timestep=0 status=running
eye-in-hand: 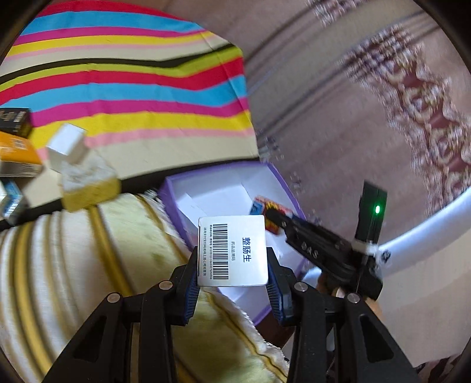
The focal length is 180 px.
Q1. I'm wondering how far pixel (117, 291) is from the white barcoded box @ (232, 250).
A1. Around 8.3 cm

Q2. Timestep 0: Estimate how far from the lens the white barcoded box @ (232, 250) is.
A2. Around 9.7 cm

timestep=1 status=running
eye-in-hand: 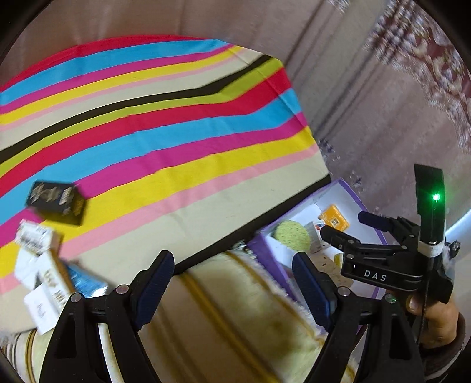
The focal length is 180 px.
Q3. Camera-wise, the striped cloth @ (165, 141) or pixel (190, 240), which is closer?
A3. Pixel (190, 240)

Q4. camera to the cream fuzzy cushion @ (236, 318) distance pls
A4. Around 12.9 cm

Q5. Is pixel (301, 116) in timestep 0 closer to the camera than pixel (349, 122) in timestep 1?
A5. No

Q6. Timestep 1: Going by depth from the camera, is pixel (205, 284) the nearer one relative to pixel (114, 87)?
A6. Yes

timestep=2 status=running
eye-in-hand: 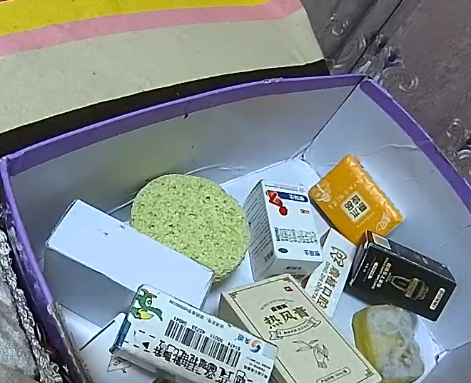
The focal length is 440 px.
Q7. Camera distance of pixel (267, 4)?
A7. Around 37.5 cm

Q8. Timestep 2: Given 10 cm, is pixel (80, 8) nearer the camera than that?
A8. No

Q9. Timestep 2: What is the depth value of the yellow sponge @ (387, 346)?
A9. Around 30.3 cm

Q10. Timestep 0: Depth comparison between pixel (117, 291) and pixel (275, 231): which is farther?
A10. Pixel (275, 231)

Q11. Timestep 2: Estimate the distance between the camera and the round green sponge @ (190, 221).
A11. Around 27.6 cm

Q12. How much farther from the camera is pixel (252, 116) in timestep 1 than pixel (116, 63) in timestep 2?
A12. 16.3 cm

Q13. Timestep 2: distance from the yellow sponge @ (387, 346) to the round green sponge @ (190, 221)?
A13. Around 17.6 cm

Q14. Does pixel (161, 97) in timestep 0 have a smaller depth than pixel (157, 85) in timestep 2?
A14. No

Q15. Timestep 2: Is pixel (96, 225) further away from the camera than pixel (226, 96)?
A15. No

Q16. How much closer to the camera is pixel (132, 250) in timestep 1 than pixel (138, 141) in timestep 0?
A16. 5.6 cm

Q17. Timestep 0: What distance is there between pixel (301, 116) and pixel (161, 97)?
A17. Around 80.6 cm

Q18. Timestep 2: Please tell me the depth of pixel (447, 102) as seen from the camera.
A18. Around 86.6 cm

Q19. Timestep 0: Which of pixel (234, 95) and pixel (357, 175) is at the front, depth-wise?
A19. Pixel (234, 95)

